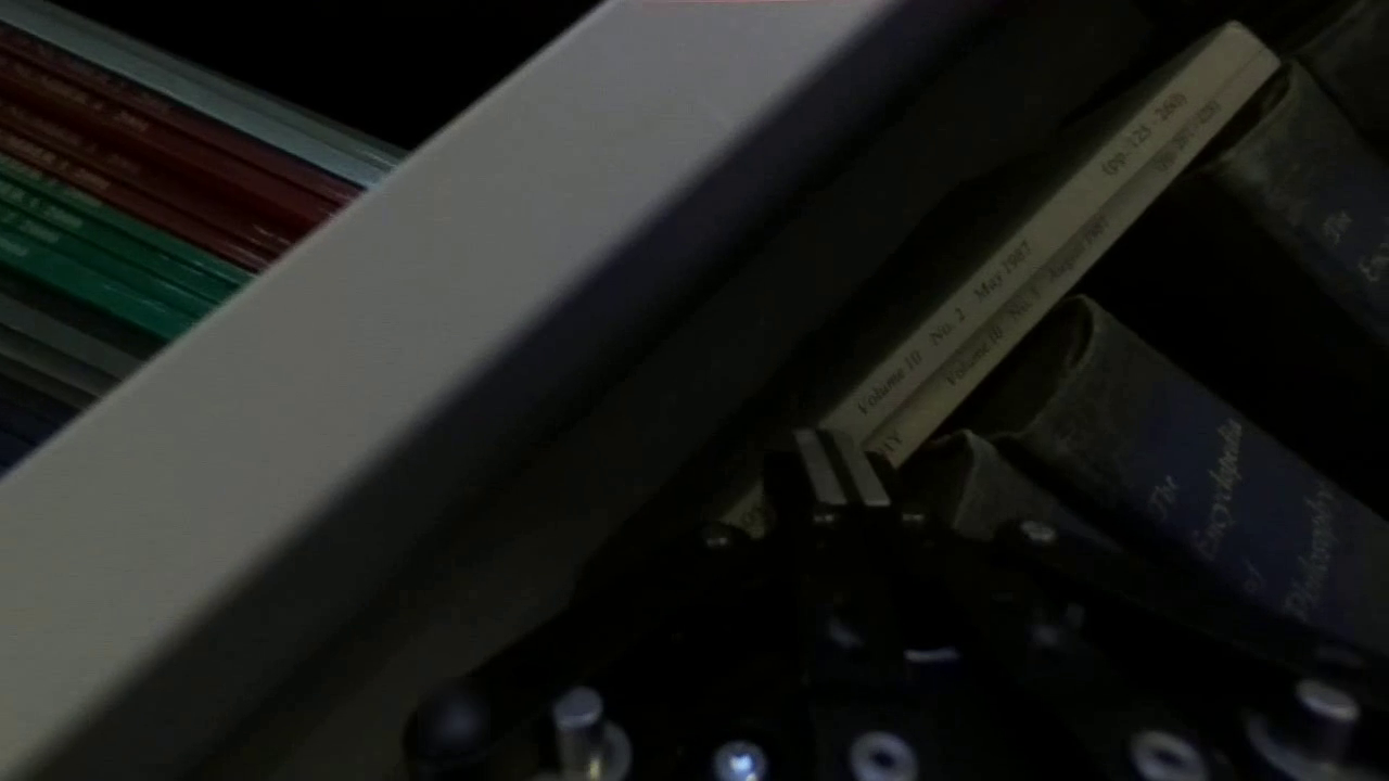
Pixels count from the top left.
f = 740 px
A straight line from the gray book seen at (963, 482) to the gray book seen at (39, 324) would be 23.4 centimetres long.
